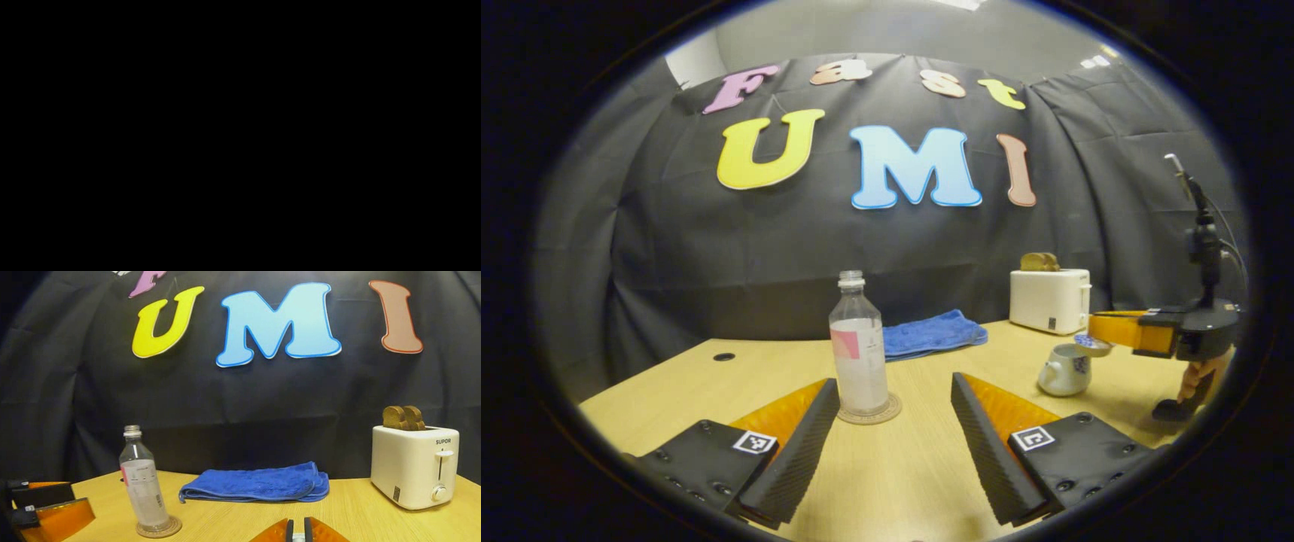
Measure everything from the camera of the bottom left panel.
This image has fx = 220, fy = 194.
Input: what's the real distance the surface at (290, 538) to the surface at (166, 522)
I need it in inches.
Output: My estimate is 11.5 in.
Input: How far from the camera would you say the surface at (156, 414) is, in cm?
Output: I'd say 66.4 cm.
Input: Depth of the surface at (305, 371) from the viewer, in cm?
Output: Around 52.0 cm.
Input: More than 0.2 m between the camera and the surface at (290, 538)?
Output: no
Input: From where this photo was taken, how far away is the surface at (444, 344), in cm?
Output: 39.1 cm from the camera.
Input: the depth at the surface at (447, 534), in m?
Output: Somewhere near 0.126 m.
